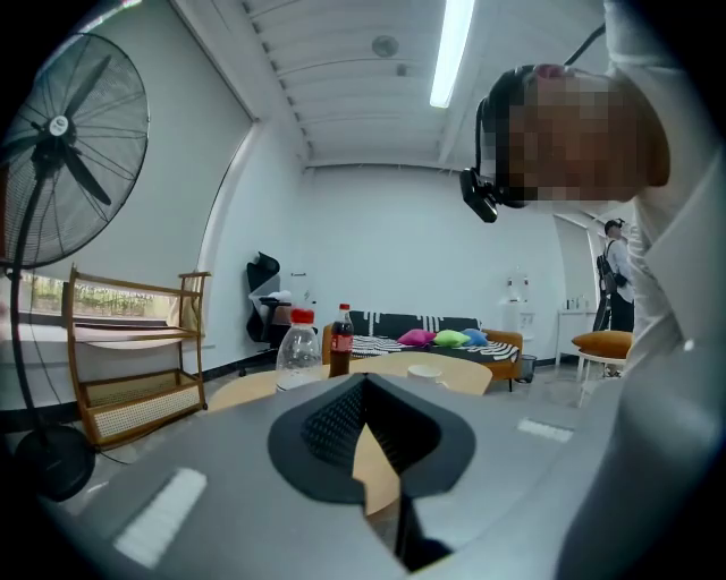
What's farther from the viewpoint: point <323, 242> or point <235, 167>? Point <323, 242>
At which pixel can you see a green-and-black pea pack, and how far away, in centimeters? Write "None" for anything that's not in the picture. None
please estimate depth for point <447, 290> 191 centimeters
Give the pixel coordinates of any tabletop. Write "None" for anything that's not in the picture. <243, 389>
